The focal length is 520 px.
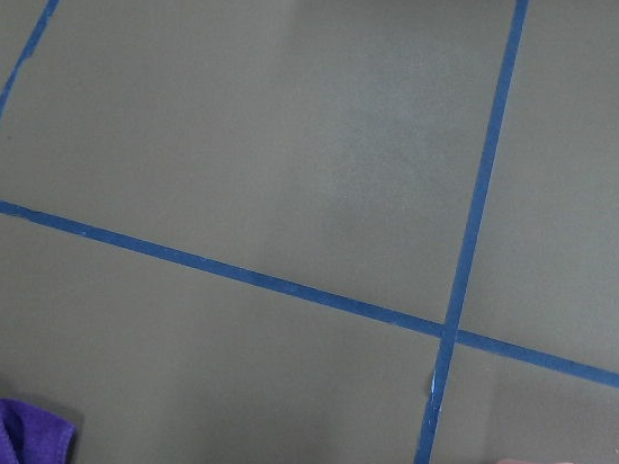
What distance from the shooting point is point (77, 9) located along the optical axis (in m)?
0.47

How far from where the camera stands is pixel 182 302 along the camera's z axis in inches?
15.44

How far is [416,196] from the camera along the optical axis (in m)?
0.41

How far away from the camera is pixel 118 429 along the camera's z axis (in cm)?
36.8

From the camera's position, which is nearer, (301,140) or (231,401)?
(231,401)

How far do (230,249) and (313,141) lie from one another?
11.2 cm

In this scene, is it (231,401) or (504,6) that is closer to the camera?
(231,401)

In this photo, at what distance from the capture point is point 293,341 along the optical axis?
1.257 feet

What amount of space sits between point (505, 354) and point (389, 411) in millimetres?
95

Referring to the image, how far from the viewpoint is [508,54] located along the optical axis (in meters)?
0.45

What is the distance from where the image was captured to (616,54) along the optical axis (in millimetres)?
450

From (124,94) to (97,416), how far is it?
10.26 inches

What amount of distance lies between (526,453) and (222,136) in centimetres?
33.0

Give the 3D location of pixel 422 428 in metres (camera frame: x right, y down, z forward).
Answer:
(0.080, 0.139, 0.365)

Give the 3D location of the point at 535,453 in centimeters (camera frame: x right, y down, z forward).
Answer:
(15.7, 15.4, 35.9)

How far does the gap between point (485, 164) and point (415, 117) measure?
2.70 inches

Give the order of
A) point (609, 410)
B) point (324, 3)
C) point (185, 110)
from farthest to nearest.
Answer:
point (324, 3)
point (185, 110)
point (609, 410)

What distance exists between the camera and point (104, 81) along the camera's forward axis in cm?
44.7

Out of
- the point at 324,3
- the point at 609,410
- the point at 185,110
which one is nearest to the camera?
the point at 609,410

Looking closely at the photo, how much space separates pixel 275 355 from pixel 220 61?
253mm

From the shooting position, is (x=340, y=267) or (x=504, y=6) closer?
(x=340, y=267)

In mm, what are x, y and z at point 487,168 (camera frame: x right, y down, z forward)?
(143, -51, 421)

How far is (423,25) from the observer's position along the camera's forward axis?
18.11 inches
